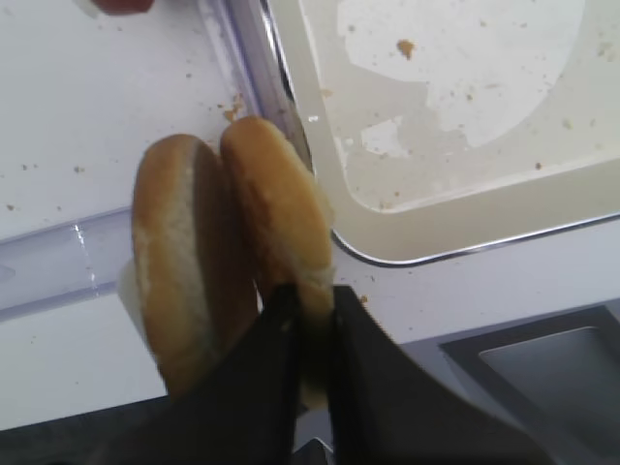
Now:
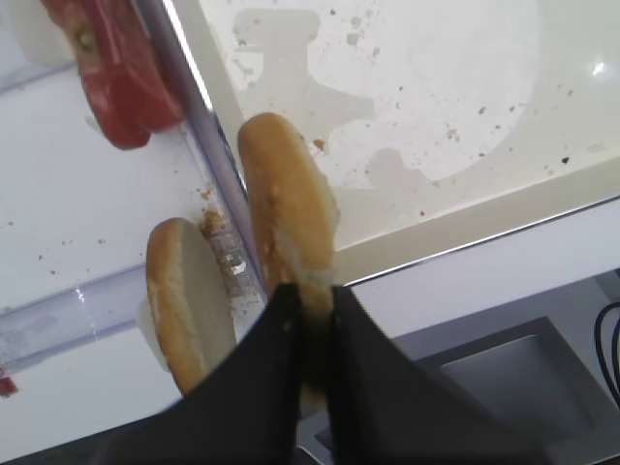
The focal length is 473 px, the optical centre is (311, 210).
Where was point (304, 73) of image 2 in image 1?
out of view
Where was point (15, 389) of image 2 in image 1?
out of view
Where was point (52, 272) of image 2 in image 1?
[10, 208]
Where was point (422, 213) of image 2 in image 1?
[534, 162]
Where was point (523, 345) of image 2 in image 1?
[579, 336]
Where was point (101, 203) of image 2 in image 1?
[79, 113]
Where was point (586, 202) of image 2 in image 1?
out of view
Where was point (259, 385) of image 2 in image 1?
on the gripper
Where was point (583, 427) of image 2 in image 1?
out of view
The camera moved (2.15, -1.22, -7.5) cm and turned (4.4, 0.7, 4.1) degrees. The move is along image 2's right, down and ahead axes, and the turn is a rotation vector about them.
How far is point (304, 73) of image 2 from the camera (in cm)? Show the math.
Same point in image 1: out of view, so can't triangulate
Depth ≈ 23.1 cm
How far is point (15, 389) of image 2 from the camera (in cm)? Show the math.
Same point in image 1: out of view, so can't triangulate
Depth ≈ 28.9 cm
